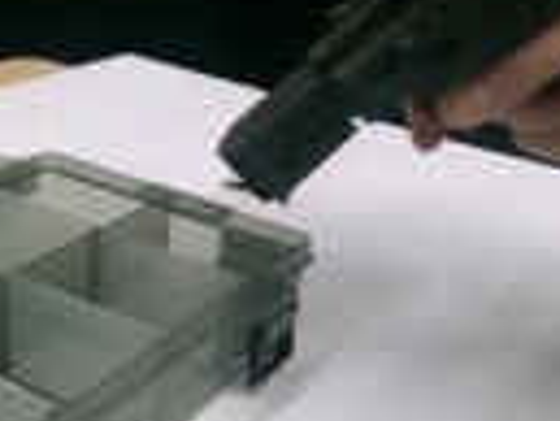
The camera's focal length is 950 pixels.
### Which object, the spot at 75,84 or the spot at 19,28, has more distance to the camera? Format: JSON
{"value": "spot at 19,28"}

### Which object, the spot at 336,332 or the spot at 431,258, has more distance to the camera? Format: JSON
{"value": "spot at 431,258"}

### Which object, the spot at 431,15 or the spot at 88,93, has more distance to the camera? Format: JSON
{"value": "spot at 88,93"}

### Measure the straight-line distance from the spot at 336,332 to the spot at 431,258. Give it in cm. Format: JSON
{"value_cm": 9.3}

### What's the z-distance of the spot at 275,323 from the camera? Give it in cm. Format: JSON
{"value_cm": 32.5}

